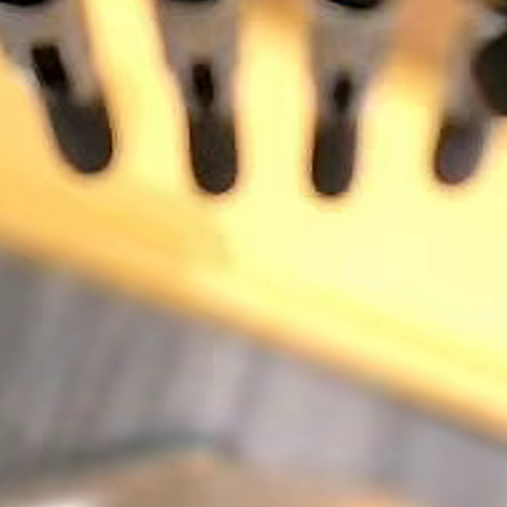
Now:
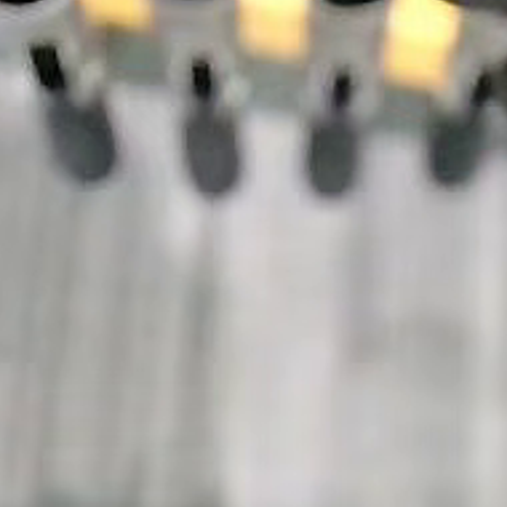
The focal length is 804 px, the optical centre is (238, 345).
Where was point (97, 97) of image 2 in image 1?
on the gripper
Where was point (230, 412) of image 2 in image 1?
out of view
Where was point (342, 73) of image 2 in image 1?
on the gripper
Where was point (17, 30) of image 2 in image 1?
on the gripper
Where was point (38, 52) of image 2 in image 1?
on the gripper
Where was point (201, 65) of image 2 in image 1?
on the gripper
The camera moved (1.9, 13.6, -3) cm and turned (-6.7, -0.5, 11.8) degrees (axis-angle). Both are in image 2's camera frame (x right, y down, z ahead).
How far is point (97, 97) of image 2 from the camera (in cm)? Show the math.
In image 1: it moves with the camera, so can't triangulate
Depth by eye ≈ 16.2 cm
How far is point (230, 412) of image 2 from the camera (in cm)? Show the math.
In image 1: out of view, so can't triangulate
Depth by eye ≈ 56.1 cm
